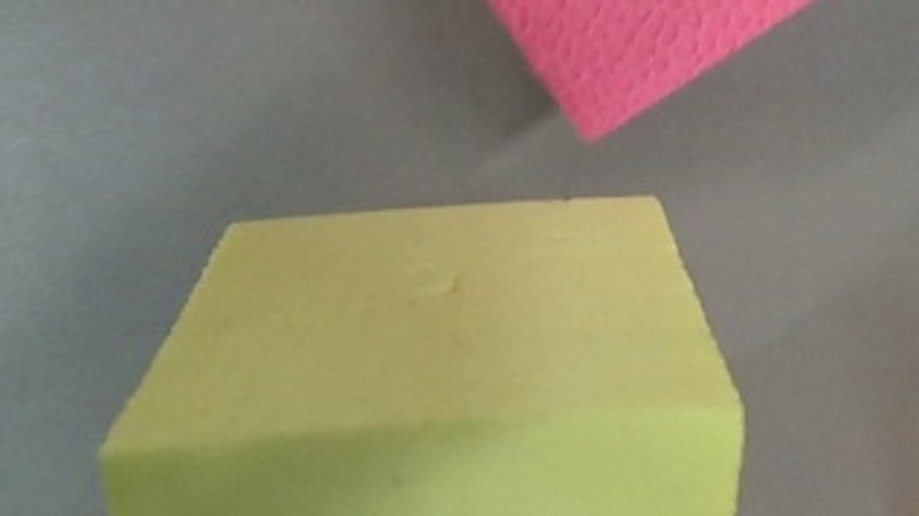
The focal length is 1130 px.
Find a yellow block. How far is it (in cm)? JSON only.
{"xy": [418, 465], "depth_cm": 10.5}
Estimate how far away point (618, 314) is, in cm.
12.6
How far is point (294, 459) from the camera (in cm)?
10.4
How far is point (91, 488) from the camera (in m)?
0.273
